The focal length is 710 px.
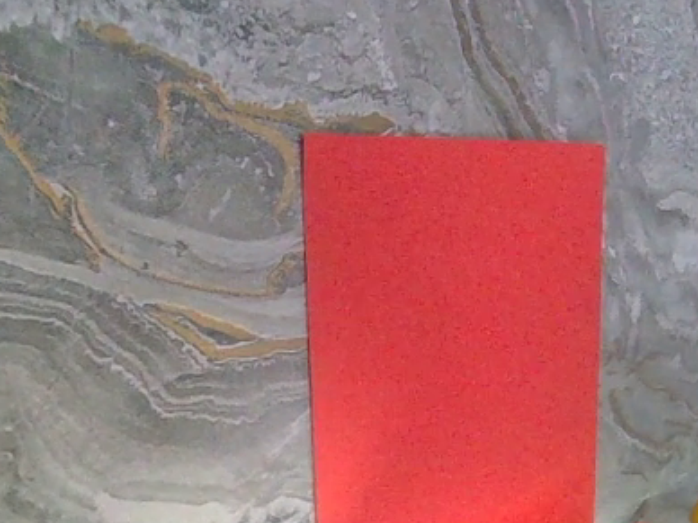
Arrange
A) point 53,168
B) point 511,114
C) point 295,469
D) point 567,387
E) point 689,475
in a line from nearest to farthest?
point 53,168 < point 295,469 < point 511,114 < point 567,387 < point 689,475

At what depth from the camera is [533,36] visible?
0.174m

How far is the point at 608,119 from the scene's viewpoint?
0.197 metres

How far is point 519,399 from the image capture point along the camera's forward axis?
180 mm

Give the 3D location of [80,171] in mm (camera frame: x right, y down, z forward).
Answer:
(-40, -13, 108)

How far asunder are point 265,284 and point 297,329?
1.1 cm

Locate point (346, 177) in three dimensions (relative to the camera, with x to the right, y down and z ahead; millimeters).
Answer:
(0, -16, 140)

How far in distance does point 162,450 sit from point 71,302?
0.030 metres

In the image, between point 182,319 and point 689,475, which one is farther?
point 689,475

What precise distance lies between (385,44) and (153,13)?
1.92 inches

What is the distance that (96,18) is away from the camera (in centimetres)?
10.9

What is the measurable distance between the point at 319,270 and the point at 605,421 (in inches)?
4.67

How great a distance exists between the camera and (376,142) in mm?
144

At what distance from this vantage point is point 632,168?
0.207m

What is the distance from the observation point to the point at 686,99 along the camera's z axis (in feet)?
0.737

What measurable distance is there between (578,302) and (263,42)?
0.115 metres

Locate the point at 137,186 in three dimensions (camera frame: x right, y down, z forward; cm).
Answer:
(-3.3, -1.2, 11.4)

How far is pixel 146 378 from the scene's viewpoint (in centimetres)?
11.6

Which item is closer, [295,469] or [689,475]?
[295,469]

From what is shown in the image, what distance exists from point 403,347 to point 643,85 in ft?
0.382

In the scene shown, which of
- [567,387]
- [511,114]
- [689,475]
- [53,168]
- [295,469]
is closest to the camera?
[53,168]

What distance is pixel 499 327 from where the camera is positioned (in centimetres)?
17.3

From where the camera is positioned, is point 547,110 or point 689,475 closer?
point 547,110
